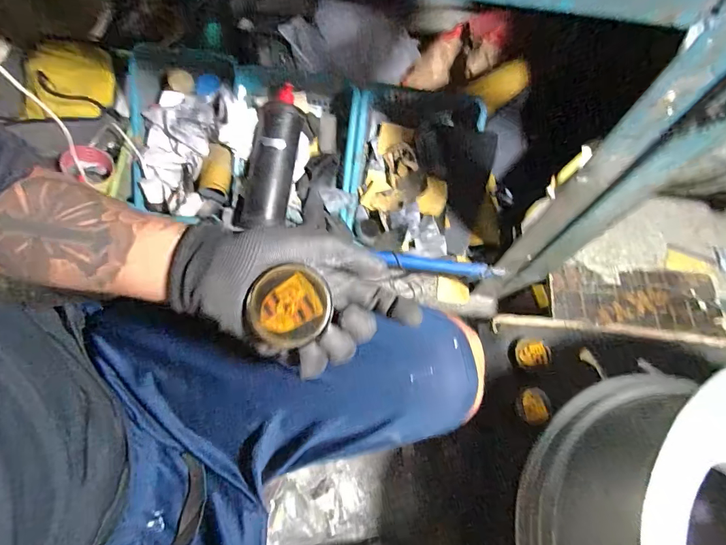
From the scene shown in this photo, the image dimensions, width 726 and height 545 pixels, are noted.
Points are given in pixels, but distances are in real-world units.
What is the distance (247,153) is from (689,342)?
2.813 feet

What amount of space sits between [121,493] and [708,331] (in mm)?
908

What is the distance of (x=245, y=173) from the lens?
2.534 ft

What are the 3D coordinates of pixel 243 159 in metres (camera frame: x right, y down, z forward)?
(-0.229, -0.215, 0.764)

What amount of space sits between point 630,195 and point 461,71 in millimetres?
677

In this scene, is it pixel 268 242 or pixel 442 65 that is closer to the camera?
pixel 268 242

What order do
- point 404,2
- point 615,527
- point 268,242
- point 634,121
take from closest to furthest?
point 268,242 < point 634,121 < point 615,527 < point 404,2

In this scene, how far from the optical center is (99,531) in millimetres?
351

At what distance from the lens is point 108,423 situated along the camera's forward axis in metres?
0.382

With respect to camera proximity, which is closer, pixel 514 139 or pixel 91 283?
pixel 91 283

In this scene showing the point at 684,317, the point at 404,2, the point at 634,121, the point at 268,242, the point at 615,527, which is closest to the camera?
the point at 268,242

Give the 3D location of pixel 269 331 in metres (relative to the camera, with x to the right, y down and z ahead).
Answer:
(-0.063, 0.040, 0.271)

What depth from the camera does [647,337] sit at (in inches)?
26.92

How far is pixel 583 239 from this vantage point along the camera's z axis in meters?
0.620

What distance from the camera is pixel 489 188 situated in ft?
2.435

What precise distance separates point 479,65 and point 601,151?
67.8 centimetres

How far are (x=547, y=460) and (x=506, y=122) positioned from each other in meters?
0.607

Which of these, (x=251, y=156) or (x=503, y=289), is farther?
(x=503, y=289)

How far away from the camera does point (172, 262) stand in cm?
29.0

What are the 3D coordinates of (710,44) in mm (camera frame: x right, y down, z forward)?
(271, -177, 311)

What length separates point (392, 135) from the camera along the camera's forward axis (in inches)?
31.04

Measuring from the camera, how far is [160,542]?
385 millimetres

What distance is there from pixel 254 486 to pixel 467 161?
0.629m
